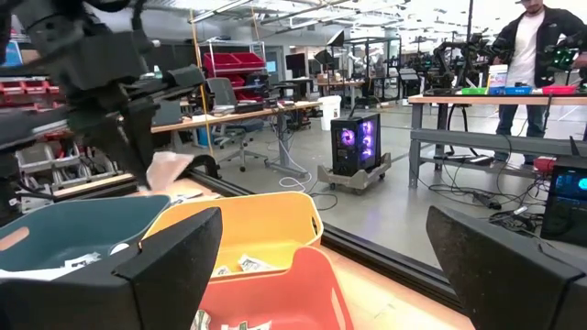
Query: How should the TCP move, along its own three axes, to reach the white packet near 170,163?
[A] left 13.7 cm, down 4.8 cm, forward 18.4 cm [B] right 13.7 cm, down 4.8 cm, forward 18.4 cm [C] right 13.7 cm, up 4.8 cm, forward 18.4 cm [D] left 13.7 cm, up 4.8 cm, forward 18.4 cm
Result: [A]
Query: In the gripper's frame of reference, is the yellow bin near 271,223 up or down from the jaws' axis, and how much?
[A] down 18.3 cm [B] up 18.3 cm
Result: [A]
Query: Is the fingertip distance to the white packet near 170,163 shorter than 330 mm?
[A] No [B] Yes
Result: [B]
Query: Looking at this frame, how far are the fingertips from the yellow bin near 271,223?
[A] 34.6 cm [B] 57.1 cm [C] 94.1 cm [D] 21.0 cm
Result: [A]
